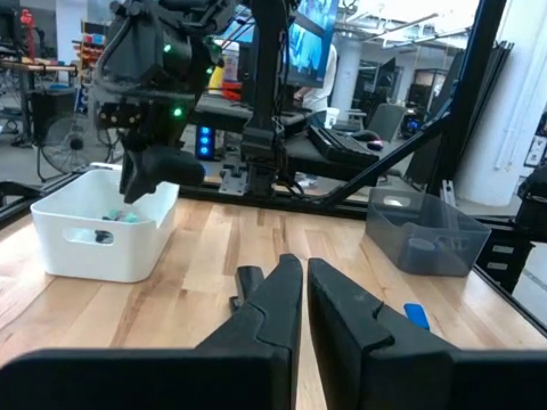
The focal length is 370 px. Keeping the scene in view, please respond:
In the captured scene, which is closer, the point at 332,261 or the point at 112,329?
the point at 112,329

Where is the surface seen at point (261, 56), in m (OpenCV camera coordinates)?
(-0.021, -0.253, 0.629)

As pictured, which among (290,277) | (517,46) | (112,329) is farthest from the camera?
(517,46)

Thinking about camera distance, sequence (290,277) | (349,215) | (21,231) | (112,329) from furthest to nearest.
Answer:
(349,215), (21,231), (112,329), (290,277)

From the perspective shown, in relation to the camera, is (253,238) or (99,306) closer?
(99,306)

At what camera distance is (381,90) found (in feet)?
13.348

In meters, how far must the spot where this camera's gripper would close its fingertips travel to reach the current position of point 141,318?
0.329

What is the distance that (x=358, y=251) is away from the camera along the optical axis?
0.615 metres

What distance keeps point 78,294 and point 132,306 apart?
6.3 centimetres

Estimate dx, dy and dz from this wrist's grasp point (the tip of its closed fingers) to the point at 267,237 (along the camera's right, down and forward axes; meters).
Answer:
(-0.020, 0.033, 0.499)

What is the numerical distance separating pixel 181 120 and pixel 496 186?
398.4 cm

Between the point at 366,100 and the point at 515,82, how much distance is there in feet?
4.618

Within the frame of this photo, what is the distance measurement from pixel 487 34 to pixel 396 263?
470 mm

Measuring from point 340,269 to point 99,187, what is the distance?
0.381m

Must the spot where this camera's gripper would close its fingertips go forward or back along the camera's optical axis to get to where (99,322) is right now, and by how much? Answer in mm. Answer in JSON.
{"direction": "forward", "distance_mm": 261}

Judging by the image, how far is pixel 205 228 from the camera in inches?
23.83

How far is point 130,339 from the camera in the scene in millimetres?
356

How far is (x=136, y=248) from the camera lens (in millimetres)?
418

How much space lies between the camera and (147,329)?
0.373m

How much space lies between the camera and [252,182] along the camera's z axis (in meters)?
0.744

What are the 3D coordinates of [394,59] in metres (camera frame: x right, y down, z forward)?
(1.316, -1.576, 4.008)

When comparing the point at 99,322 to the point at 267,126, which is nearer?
the point at 99,322

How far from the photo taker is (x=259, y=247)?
570 millimetres

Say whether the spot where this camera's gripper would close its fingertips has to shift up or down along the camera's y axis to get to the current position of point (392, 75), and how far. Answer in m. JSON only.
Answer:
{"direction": "up", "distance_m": 1.431}

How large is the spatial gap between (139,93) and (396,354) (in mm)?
372

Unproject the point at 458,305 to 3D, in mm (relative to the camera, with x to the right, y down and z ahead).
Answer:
(257, 140, 510)

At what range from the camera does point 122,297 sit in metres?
0.411
